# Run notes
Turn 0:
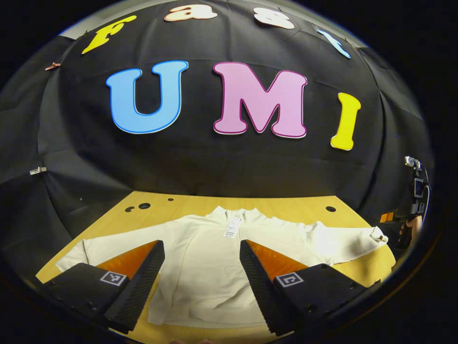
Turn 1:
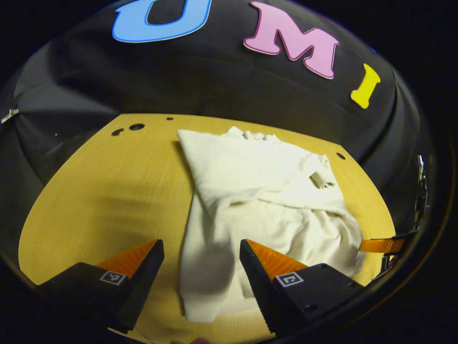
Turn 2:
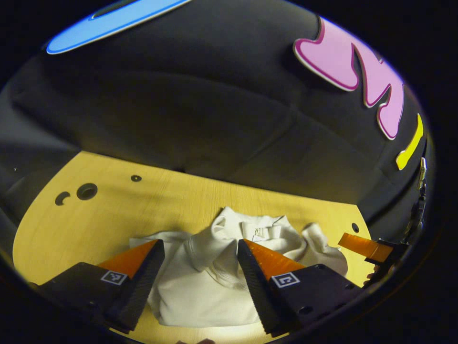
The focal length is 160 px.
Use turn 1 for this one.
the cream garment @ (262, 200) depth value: 11 inches
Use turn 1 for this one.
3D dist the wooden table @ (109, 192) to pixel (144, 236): 5 inches
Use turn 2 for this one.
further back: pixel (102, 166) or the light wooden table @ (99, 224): pixel (102, 166)
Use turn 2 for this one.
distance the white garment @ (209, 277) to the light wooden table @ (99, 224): 9 inches
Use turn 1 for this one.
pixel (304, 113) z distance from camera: 20 inches
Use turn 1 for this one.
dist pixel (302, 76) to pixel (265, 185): 17 inches
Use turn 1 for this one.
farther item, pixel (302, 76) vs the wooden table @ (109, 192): pixel (302, 76)
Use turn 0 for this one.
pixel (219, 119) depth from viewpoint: 19 inches
